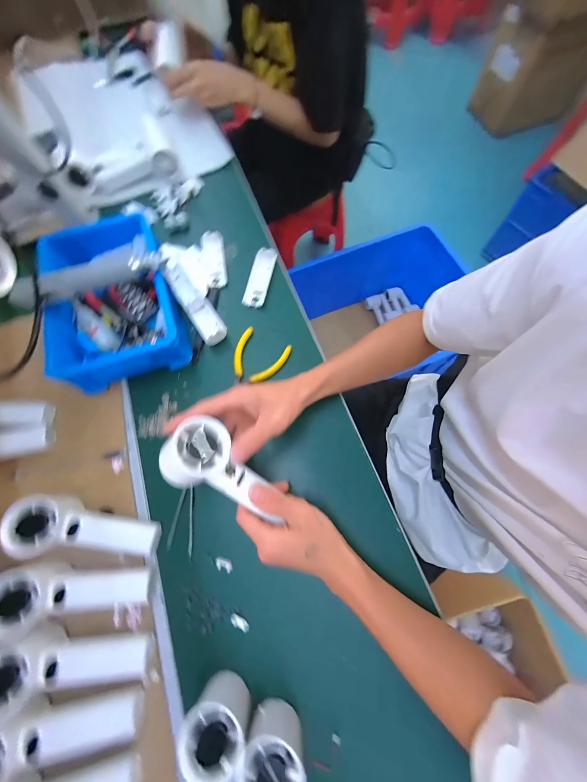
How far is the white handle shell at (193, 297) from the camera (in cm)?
43.9
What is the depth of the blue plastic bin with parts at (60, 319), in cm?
41.6
